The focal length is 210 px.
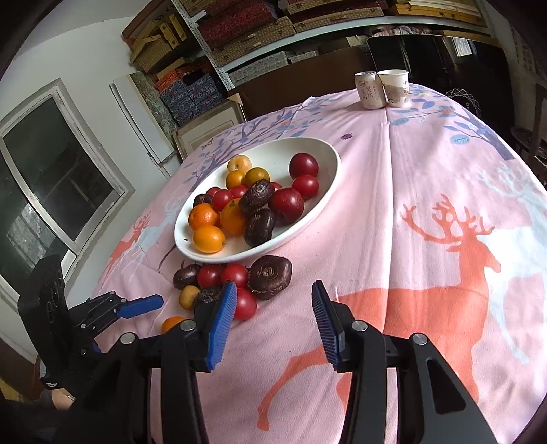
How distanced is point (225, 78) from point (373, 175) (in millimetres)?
1366

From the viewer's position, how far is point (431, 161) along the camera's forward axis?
0.206 meters

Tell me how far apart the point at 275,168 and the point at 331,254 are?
203 mm

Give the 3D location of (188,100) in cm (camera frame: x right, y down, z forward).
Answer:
(-68.3, -104.1, 131.0)

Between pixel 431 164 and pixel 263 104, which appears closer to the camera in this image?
pixel 431 164

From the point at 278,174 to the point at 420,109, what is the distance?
0.340 meters

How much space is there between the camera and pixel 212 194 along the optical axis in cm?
32.0

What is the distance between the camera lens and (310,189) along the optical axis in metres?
0.239

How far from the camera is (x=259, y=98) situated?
1.138 m

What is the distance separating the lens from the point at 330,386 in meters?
0.113

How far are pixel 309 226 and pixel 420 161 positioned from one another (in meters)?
0.177

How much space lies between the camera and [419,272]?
0.142 meters

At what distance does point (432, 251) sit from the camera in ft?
0.480

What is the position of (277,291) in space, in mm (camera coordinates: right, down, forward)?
(2, 52, 183)

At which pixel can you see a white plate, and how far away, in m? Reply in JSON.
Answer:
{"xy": [323, 165], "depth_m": 0.273}

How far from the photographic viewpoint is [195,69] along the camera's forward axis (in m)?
1.255

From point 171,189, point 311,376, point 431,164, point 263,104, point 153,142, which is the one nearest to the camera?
point 311,376

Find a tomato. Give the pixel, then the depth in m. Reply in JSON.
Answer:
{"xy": [245, 308], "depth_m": 0.175}

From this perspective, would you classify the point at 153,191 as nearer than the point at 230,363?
No
